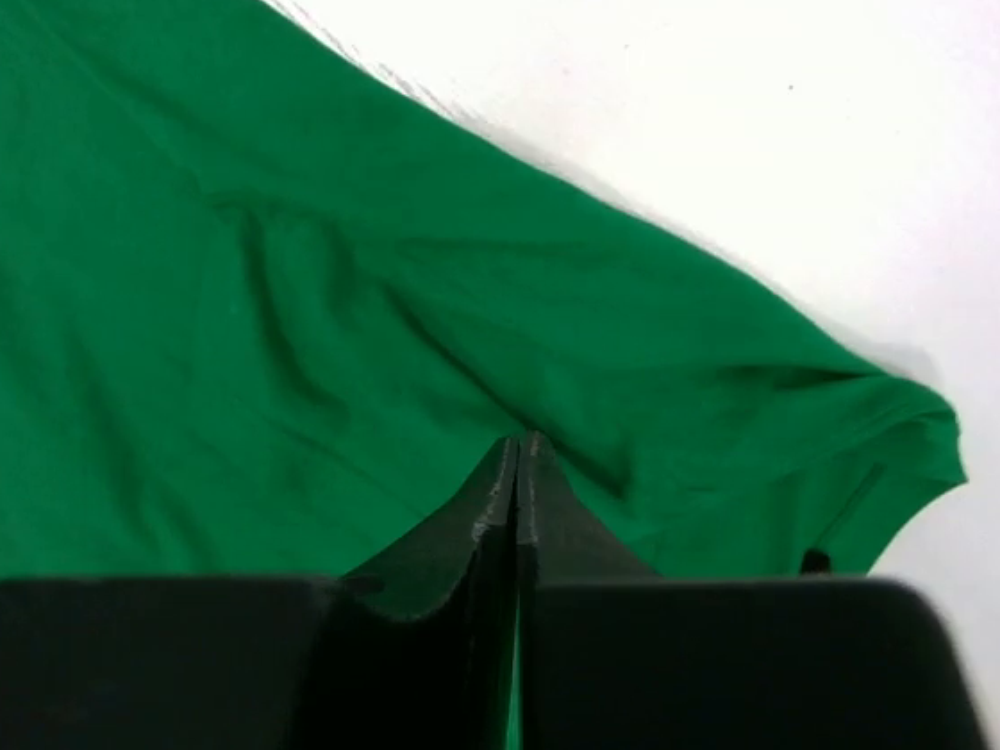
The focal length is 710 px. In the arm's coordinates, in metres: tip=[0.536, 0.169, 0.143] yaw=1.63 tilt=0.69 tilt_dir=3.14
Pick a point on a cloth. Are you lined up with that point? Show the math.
Cloth: at (272, 297)
Where the gripper would land, going straight down: (520, 354)
Offset right in the image ~ -0.088 m
Offset up in the image ~ 0.023 m
Image right, in the arm's axes = (cos(yaw), sin(yaw)) = (cos(1.63), sin(1.63)) = (-0.059, 0.998)
Image up, in the arm's axes = (-sin(yaw), cos(yaw)) = (-0.998, -0.059)
Move = offset right * image right + offset up * image up = -0.088 * (-0.059, 0.998) + 0.023 * (-0.998, -0.059) = (-0.018, -0.089) m
Target = tip + move = (0.536, 0.169) + (-0.018, -0.089) = (0.518, 0.080) m
Distance to move = sqrt((-0.018)**2 + (-0.089)**2) = 0.091 m
Lined up (within 0.02 m)? 0.091 >= 0.02, so no
